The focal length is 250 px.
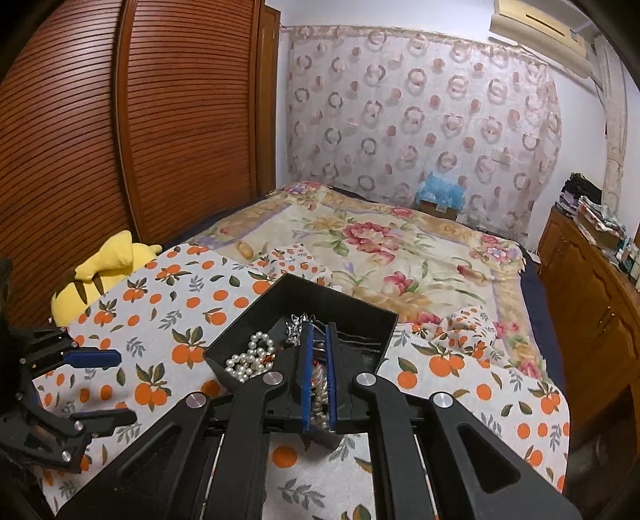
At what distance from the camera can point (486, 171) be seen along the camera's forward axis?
145.3 centimetres

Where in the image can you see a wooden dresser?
(591, 288)

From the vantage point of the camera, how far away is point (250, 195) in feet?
4.27

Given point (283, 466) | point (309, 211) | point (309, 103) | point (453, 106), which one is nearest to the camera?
point (283, 466)

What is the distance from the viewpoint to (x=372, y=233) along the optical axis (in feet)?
3.54

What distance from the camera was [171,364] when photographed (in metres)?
0.22

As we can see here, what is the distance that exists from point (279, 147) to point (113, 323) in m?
2.21

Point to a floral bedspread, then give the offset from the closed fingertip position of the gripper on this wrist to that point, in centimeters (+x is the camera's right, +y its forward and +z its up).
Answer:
(400, 248), offset (33.7, 85.7, 12.5)

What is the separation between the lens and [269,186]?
2188 mm

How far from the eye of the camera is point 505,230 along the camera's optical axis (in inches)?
60.60

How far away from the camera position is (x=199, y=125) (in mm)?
822

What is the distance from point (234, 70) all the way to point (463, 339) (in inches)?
53.64

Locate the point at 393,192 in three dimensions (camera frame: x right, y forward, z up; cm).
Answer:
(62.4, 191.9, 64.7)

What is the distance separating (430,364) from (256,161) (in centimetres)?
131.4

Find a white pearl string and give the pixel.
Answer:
(250, 358)

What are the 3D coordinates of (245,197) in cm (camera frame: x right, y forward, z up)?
(-40.3, 126.8, 39.4)

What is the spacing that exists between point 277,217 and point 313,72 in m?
1.53

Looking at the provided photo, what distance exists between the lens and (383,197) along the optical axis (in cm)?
198.5

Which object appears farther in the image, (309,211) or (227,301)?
(309,211)

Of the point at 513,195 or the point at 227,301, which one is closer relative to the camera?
the point at 227,301
